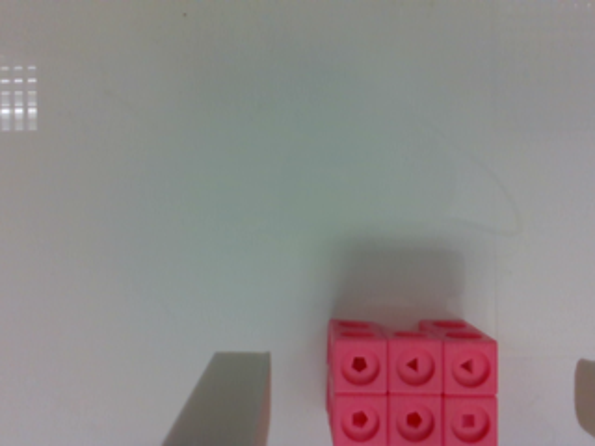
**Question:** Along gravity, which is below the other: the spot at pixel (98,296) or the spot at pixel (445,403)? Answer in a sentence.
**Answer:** Of the spot at pixel (98,296) and the spot at pixel (445,403), the spot at pixel (98,296) is lower.

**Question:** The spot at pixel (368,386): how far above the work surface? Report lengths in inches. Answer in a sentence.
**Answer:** Measured up from the work surface, the spot at pixel (368,386) is at 1.5 in.

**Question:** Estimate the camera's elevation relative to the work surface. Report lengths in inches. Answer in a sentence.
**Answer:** The camera is 9.5 in above the work surface.

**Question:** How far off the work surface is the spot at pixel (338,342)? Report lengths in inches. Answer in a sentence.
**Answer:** Relative to the work surface, the height of the spot at pixel (338,342) is 1.4 in.

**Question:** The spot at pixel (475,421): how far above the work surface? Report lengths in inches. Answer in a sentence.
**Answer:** The spot at pixel (475,421) is 1.4 in above the work surface.

